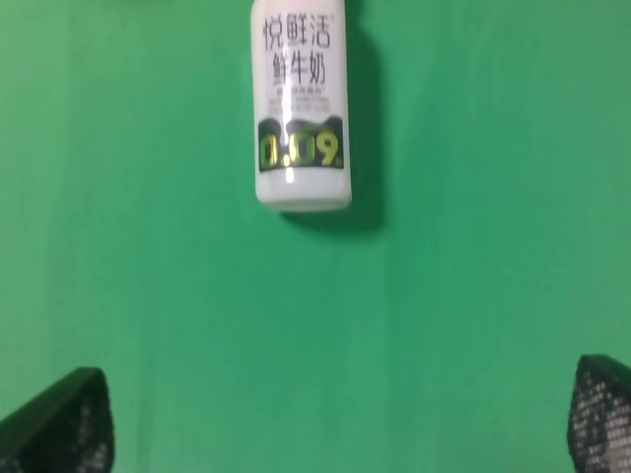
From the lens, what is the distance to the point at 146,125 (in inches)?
14.31

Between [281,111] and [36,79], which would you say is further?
[36,79]

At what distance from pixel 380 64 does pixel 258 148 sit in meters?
0.110

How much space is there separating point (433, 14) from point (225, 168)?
0.163 m

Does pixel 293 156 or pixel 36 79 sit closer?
pixel 293 156

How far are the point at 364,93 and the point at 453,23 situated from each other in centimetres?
7.3

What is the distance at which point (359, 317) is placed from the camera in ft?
1.153

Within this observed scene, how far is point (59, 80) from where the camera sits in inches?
14.37

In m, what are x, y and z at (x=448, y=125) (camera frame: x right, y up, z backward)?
(0.081, 0.070, -0.371)

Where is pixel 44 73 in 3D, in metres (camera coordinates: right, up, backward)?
(-0.164, 0.100, -0.365)

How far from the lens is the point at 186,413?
1.116ft

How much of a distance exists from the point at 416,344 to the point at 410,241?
0.060 meters

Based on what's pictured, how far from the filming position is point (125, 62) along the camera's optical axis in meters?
0.368

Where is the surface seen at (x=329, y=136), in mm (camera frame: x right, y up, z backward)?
(6, 52, -307)

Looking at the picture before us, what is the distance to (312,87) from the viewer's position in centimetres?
30.9

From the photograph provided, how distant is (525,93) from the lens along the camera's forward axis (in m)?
0.377

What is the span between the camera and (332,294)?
0.353 metres

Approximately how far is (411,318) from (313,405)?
0.076 metres

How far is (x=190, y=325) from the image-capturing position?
34.7cm

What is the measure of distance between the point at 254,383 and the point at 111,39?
0.225 metres
